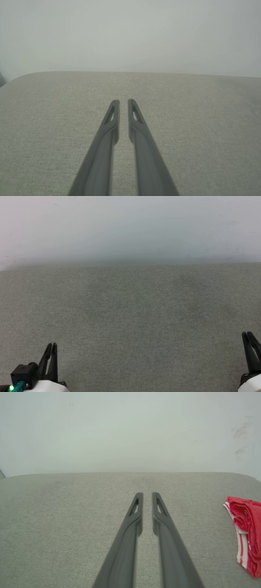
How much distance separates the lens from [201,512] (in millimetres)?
294

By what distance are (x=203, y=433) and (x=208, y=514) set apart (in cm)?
42.6

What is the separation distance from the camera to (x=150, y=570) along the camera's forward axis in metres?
0.215

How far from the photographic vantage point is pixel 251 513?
0.216 m

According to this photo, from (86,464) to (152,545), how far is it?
24.99 inches

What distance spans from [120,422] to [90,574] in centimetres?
58.2

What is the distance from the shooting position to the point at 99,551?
0.834 ft

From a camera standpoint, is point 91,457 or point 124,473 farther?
point 91,457

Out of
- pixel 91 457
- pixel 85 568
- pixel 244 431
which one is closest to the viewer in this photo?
pixel 85 568

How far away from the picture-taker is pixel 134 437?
62.4cm

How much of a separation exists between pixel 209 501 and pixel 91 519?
0.973 ft

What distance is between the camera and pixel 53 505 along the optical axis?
387 mm

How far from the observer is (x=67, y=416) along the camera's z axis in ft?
2.093

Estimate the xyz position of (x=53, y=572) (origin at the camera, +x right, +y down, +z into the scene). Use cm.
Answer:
(-13.2, 14.2, 23.9)

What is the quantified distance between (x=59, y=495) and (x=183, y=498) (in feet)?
1.211

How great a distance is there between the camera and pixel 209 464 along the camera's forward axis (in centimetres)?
61.3

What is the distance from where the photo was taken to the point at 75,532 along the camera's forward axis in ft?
0.974

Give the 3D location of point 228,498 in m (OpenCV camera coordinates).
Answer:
(0.249, 0.023, 0.310)

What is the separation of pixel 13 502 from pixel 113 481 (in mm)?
303

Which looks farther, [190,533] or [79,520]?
[79,520]

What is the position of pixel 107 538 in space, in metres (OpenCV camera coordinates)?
(-0.046, 0.096, 0.272)

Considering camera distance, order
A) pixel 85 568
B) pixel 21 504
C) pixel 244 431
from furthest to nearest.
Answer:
1. pixel 244 431
2. pixel 21 504
3. pixel 85 568

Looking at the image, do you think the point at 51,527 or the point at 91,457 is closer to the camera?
the point at 51,527
